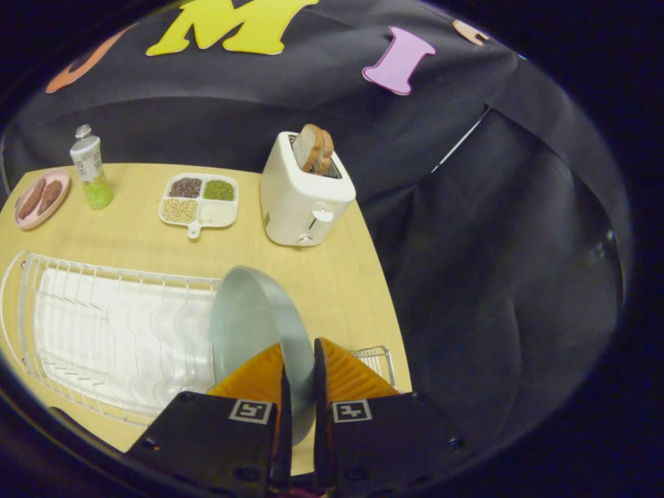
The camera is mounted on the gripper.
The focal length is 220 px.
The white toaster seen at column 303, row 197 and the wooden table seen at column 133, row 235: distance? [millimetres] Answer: Just about 340 millimetres.
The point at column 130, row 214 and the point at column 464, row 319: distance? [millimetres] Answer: Just about 995 millimetres.
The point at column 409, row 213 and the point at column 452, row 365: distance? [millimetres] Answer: Just about 731 millimetres.
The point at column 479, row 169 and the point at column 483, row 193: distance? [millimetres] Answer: Just about 109 millimetres.
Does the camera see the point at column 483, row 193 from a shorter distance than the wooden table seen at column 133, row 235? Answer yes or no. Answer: No.
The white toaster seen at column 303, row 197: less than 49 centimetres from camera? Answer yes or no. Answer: Yes.
